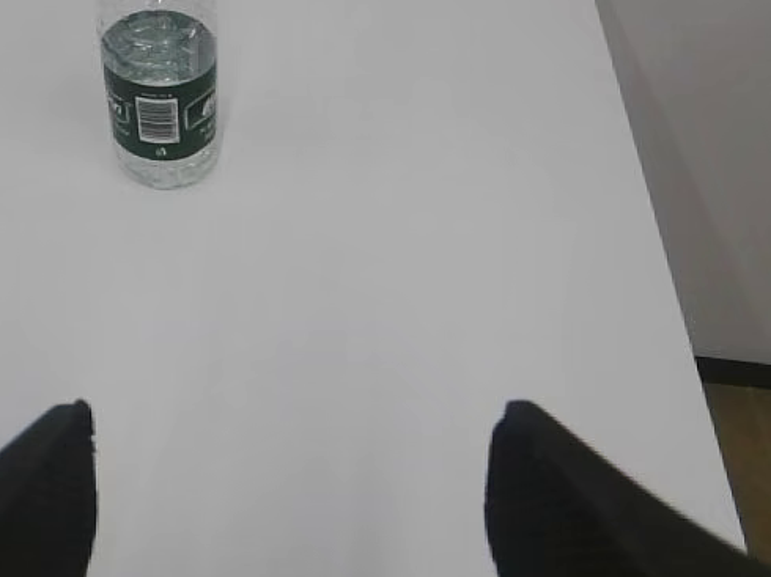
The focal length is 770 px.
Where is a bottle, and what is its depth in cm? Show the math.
Pixel: (156, 60)
Endpoints: (101, 55), (218, 50)
Size in pixels = √((218 - 101)² + (55 - 50)²) = 117 px
Real size ≈ 5.8 cm
Depth = focal length × real size / size in pixels = 770 × 5.8 / 117 = 38.2 cm
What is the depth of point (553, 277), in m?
0.433
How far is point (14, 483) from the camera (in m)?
0.091
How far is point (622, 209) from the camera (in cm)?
47.0
